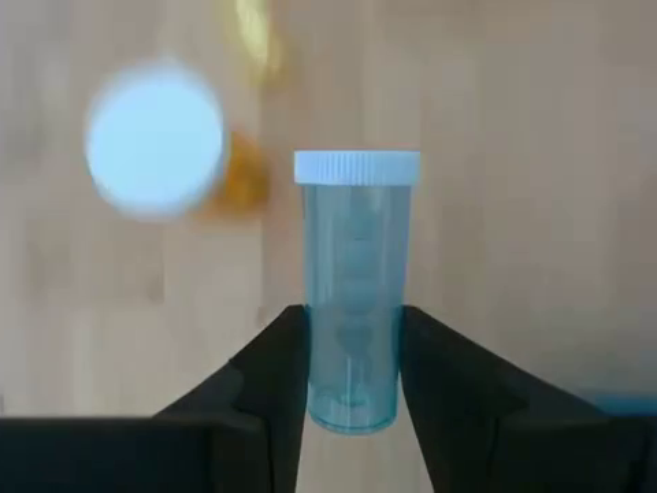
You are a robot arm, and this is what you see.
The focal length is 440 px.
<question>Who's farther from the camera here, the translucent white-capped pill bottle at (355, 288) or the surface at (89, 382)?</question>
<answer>the surface at (89, 382)</answer>
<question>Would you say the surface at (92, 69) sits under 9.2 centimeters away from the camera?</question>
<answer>no</answer>
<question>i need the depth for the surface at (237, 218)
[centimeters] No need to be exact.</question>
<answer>19 centimeters</answer>
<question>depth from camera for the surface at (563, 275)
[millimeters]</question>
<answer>176 millimeters</answer>
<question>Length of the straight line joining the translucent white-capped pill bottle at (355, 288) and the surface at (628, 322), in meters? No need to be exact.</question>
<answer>0.14 meters</answer>
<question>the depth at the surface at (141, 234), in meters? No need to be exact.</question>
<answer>0.20 meters</answer>
